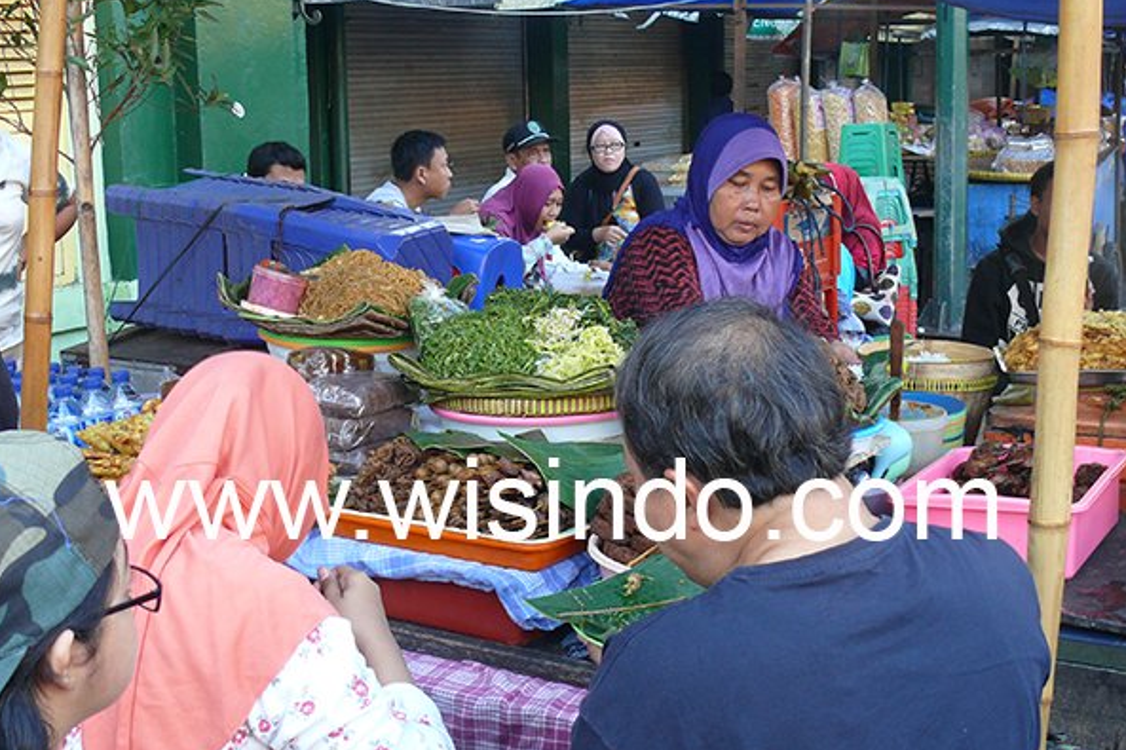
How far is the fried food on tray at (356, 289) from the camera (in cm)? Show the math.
Opposite edges: (305, 286), (429, 282)
Physical size ~ 34.1 cm
Size in the image = sqrt((429 - 305)**2 + (286 - 282)**2) = 124 px
Focal length ~ 1430 px
Depth = focal length * physical size / size in the image = 1430 * 34.1 / 124 = 393.2 cm
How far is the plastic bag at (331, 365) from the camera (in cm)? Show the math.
Opposite edges: (292, 368), (371, 354)
Physical size ~ 20.7 cm
Size in the image = sqrt((371 - 292)**2 + (368 - 354)**2) = 80 px
Depth = focal length * physical size / size in the image = 1430 * 20.7 / 80 = 370.0 cm
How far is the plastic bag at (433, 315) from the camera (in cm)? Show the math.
Opposite edges: (414, 342), (466, 303)
Physical size ~ 16.9 cm
Size in the image = sqrt((466 - 414)**2 + (342 - 303)**2) = 65 px
Depth = focal length * physical size / size in the image = 1430 * 16.9 / 65 = 371.8 cm
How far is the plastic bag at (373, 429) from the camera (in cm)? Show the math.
Opposite edges: (326, 434), (411, 424)
Physical size ~ 21.4 cm
Size in the image = sqrt((411 - 326)**2 + (434 - 424)**2) = 86 px
Depth = focal length * physical size / size in the image = 1430 * 21.4 / 86 = 355.8 cm
